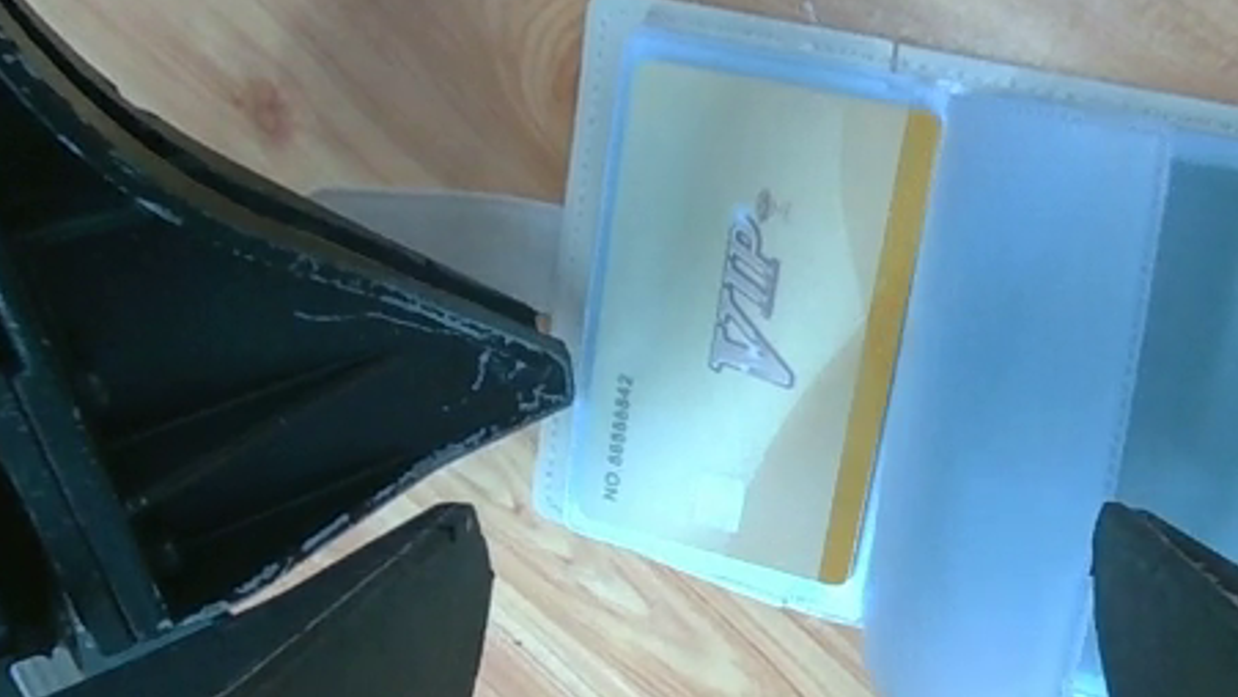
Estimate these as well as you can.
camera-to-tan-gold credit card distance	20.8 cm.
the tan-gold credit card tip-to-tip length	8.8 cm.
